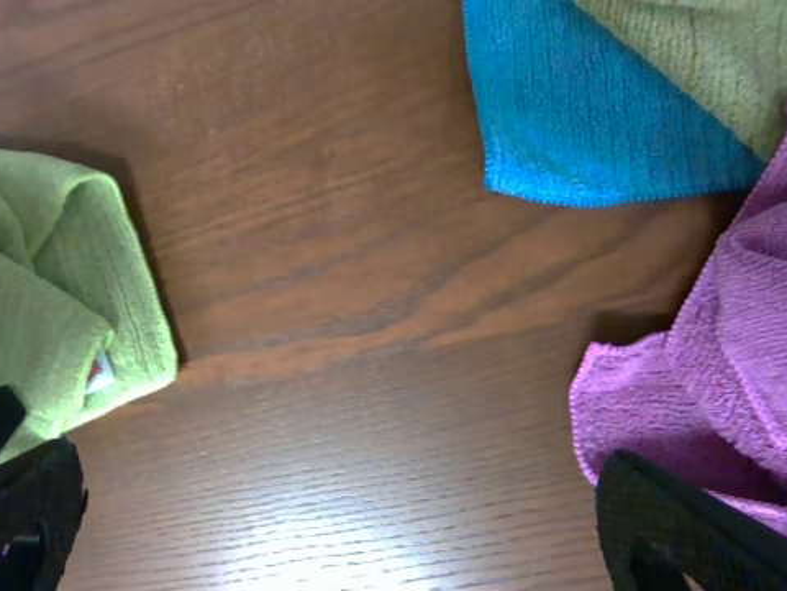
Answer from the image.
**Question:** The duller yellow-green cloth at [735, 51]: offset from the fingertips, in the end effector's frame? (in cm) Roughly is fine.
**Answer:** 15 centimeters right, 7 centimeters up, 15 centimeters forward

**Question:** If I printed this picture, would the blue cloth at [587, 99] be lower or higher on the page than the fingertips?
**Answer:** Higher

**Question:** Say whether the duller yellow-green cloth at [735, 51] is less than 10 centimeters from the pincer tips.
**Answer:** Nope

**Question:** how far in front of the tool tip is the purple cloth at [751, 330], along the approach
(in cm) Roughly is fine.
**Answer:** 9 centimeters

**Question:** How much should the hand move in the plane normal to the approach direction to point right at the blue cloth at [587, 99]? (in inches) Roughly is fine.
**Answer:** 4 inches right, 2 inches up

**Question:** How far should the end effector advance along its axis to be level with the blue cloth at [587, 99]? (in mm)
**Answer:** 169 millimeters

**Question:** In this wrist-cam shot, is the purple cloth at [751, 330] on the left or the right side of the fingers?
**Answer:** Right

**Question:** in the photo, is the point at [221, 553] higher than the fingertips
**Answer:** Nope

